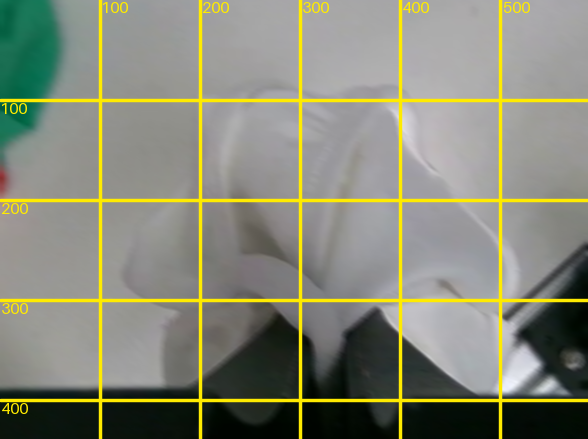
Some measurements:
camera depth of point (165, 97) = 40cm
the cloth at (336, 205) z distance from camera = 13cm
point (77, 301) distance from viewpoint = 38cm
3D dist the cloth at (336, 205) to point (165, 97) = 30cm
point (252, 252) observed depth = 13cm
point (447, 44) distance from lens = 41cm
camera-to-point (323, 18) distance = 41cm
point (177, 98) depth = 40cm
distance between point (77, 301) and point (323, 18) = 25cm
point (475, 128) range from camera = 40cm
